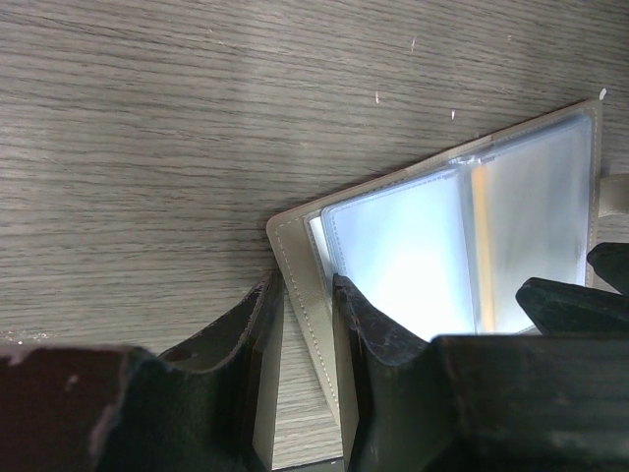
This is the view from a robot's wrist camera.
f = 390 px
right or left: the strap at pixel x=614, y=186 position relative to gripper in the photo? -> right
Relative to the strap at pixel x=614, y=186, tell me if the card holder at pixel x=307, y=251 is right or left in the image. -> left
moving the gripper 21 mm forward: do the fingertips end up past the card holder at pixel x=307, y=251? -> Yes
